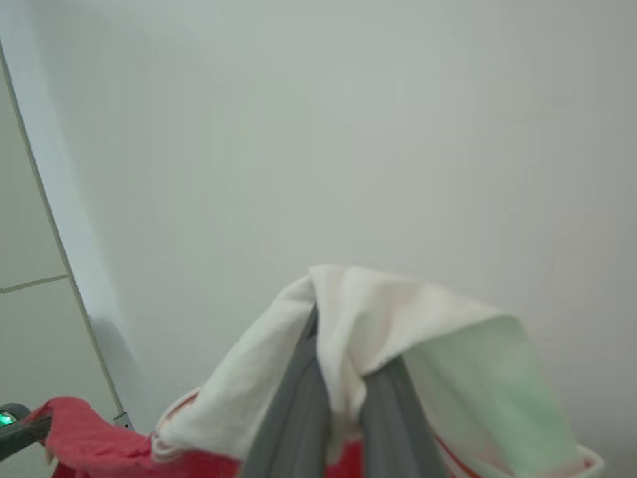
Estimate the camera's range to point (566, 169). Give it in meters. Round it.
0.41 m
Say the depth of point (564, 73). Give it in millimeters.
389 mm
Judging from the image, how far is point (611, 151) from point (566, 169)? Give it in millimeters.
55 mm
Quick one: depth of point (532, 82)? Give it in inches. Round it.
16 in
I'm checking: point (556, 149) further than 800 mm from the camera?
no
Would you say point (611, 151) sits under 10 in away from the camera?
no
